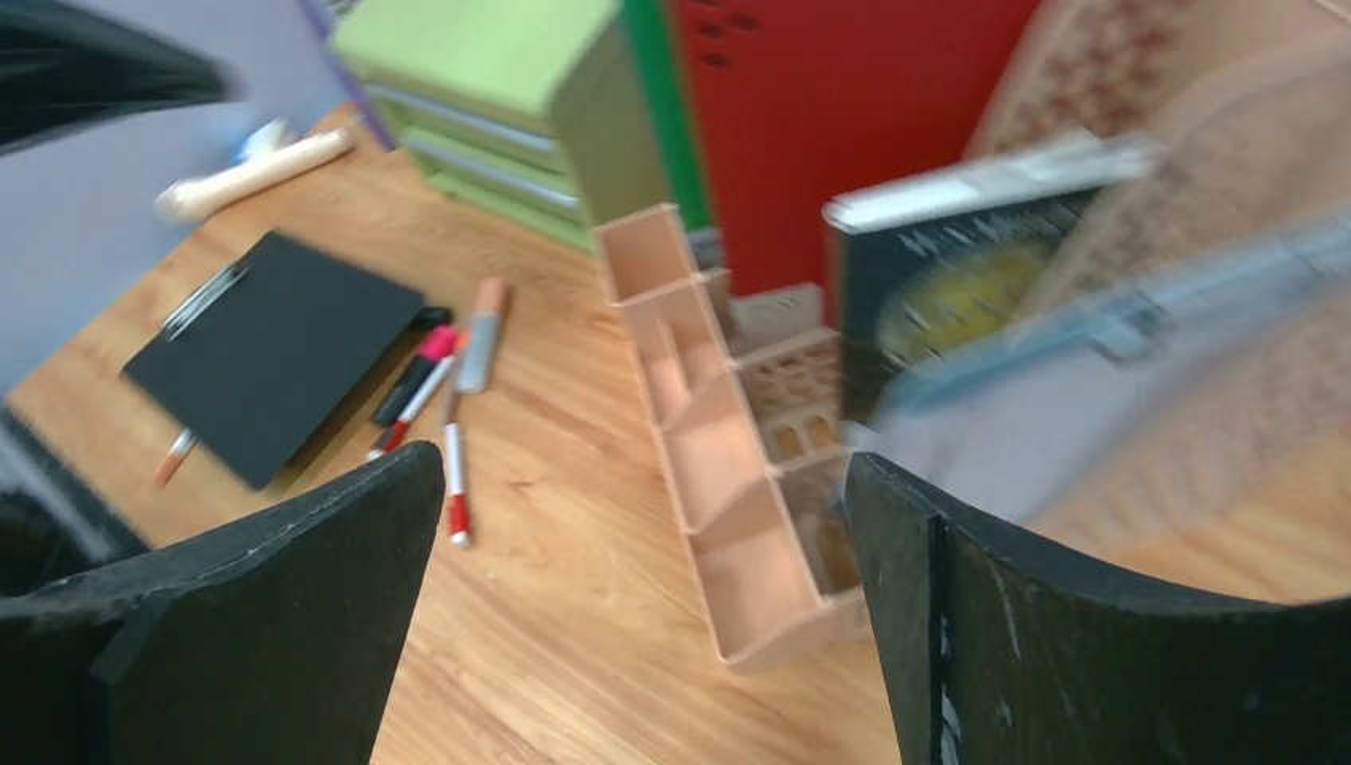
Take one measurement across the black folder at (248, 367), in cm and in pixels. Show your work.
Physical size ≈ 20.9 cm
Endpoints: (192, 431), (340, 262)
Size in the image = √((340 - 192)² + (431 - 262)²) = 225 px
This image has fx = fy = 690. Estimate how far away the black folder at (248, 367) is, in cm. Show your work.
Distance from the camera = focal length × physical size / size in the image = 690 × 20.9 / 225 = 64.1 cm
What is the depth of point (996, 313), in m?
0.359
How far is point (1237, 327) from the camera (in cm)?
20.1
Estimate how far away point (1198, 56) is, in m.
0.316
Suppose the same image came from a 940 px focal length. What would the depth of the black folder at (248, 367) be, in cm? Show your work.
Distance from the camera = focal length × physical size / size in the image = 940 × 20.9 / 225 = 87.3 cm
